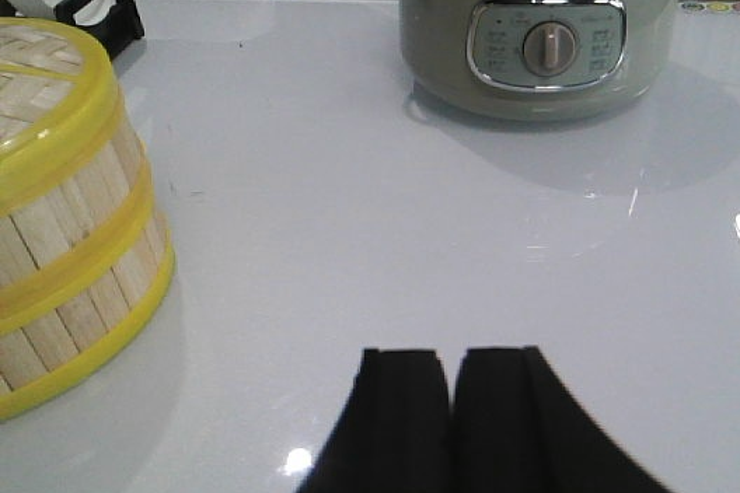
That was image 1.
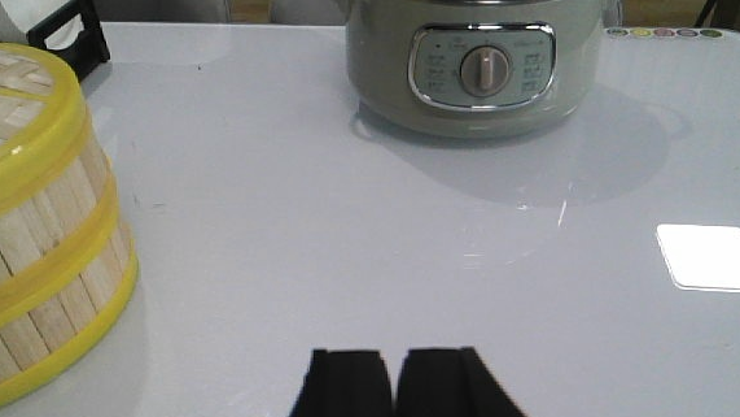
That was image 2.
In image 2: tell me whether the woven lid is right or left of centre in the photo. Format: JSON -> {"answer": "left"}
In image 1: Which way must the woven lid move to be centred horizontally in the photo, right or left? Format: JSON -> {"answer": "right"}
